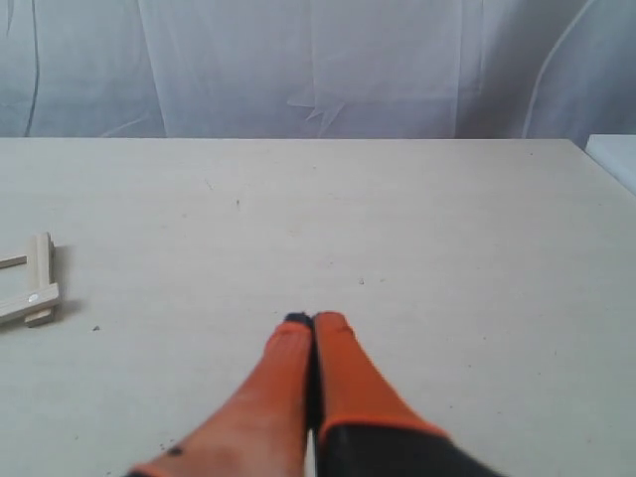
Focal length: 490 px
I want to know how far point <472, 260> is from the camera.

around 441 mm

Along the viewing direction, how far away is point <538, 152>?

around 637 mm

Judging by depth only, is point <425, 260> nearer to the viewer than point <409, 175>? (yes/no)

yes

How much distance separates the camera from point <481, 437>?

around 296 mm

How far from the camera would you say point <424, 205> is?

around 524 mm

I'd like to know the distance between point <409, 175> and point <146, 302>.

around 333 mm

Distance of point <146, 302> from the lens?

around 394 mm

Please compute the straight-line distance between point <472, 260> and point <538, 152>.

around 273 mm

